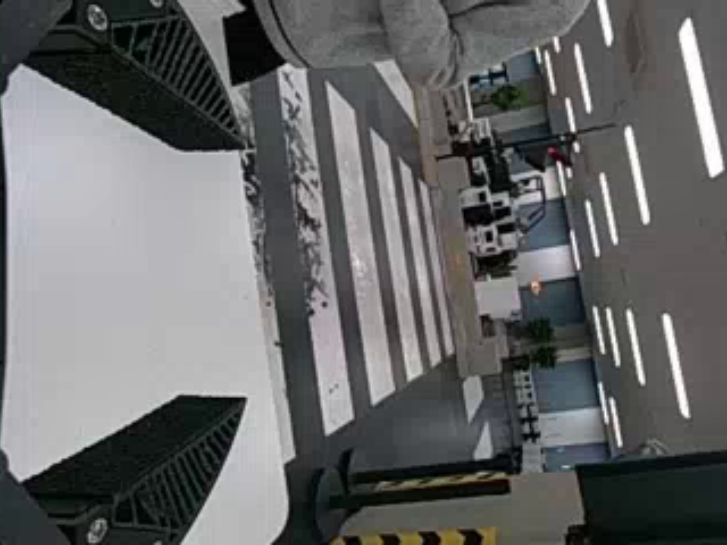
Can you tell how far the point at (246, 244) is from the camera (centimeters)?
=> 72.7 cm.
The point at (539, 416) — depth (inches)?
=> 548.7 in.
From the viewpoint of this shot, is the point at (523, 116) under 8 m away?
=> Nope.
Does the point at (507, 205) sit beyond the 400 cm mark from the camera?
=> Yep.
